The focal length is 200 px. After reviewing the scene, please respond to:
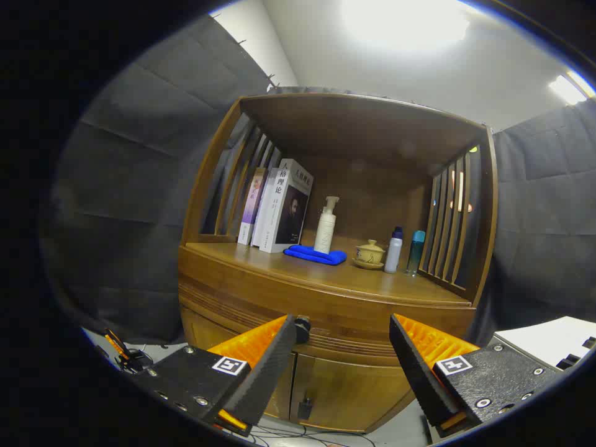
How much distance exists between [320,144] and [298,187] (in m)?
0.174

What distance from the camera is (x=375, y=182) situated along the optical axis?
0.628 metres

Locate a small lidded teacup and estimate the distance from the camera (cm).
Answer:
(369,252), 48.8 cm

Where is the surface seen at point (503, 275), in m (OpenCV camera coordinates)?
(1.064, 0.319, 0.619)

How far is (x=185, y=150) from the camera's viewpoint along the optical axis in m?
0.877

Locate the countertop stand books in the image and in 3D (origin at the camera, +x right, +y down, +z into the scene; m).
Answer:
(278, 208), at (-0.049, -0.041, 0.496)

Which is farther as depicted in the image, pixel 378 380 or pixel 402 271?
pixel 402 271

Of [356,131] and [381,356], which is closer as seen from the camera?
[381,356]

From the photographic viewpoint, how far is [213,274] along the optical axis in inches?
12.51

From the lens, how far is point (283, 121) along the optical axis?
47.5 cm

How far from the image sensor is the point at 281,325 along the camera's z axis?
0.133m

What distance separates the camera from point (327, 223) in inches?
21.43

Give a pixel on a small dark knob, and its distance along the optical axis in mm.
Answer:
(303,323), 260 mm

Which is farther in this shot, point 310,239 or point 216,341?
point 310,239

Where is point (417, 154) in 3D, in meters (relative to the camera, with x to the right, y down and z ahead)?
(0.314, -0.226, 0.457)

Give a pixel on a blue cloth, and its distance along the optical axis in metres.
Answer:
(315, 254), 0.491 metres

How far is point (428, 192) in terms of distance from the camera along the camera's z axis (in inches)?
22.54

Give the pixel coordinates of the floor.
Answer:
(307, 437)

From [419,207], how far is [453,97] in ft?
4.561

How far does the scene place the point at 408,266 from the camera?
490 millimetres

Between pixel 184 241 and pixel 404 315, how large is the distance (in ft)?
1.357

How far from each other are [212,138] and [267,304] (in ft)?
3.611

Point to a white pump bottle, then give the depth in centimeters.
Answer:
[326, 226], 54.4 centimeters
